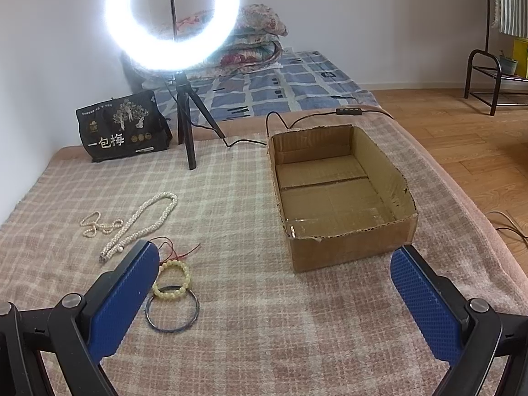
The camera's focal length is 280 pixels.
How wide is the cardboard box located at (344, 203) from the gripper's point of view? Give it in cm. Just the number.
19.1
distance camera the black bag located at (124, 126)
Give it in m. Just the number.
0.610
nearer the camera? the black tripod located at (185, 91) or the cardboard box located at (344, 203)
cardboard box
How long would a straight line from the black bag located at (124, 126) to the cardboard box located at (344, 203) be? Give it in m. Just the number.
0.526
